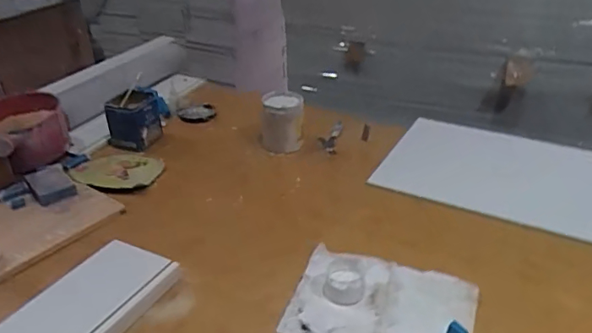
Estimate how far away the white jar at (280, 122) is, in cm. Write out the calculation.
Edges: (280, 91), (280, 153)
Physical span ≈ 14.9 cm
Span in pixels = 153 - 91 = 62 px
Focal length ≈ 510 px
Distance = focal length * physical span / span in pixels = 510 * 14.9 / 62 = 122.6 cm
